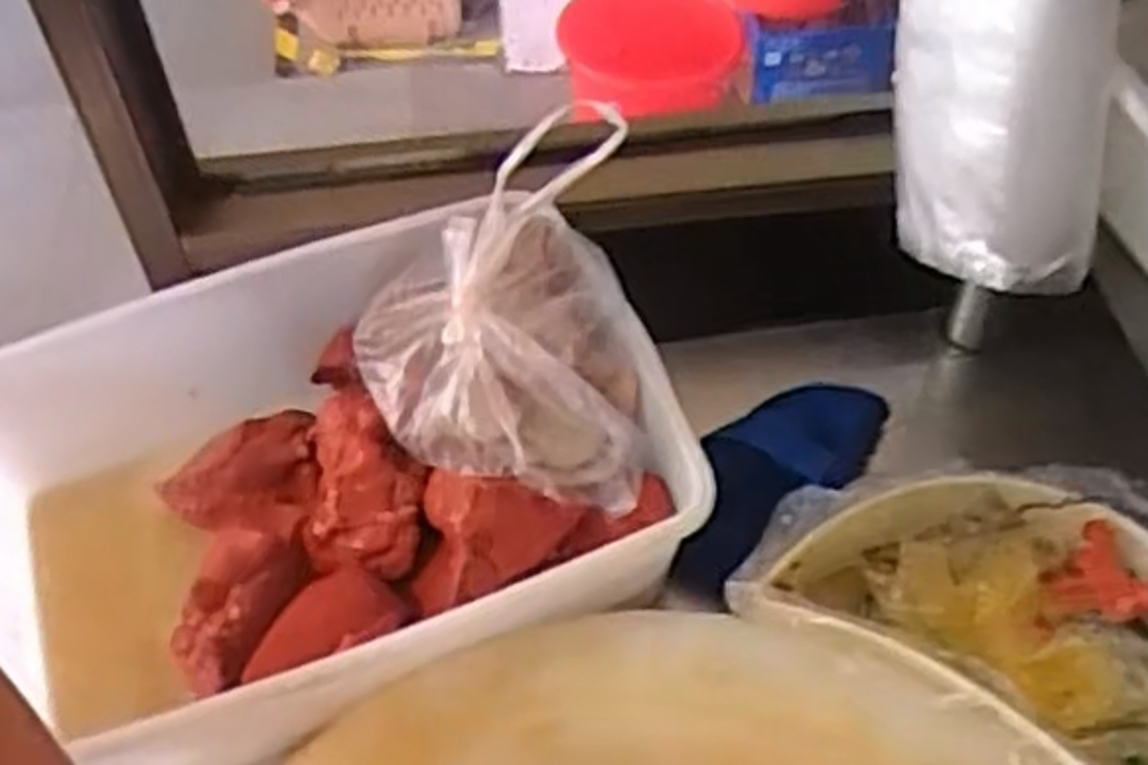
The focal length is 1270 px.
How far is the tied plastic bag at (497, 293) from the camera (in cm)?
69.5
